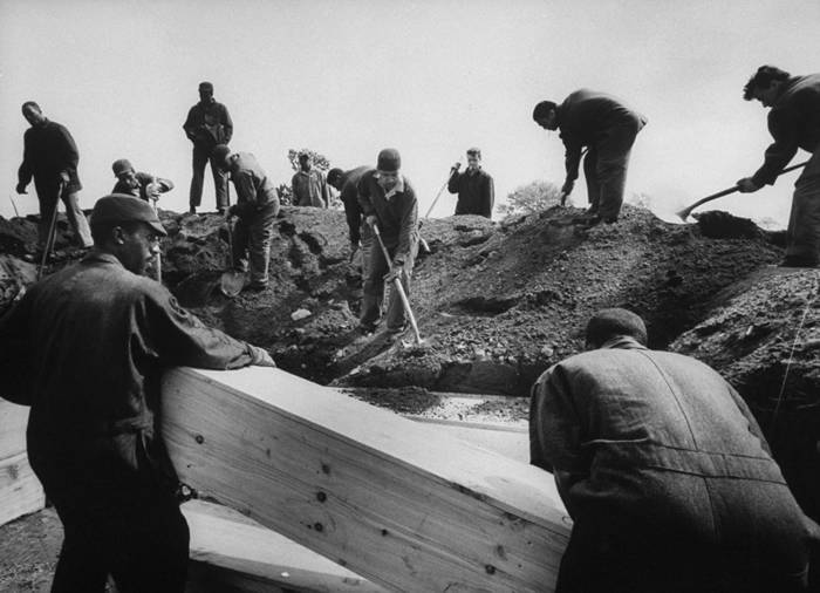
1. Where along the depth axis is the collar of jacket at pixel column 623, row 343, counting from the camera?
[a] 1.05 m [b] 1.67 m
[b]
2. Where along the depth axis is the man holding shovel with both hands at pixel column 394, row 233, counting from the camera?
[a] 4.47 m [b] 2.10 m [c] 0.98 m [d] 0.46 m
[a]
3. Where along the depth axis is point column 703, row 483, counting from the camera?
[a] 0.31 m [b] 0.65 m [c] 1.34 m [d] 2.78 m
[c]
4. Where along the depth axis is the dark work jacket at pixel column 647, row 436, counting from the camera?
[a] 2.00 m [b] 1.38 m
[b]
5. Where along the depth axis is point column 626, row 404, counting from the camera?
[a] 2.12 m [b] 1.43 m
[b]
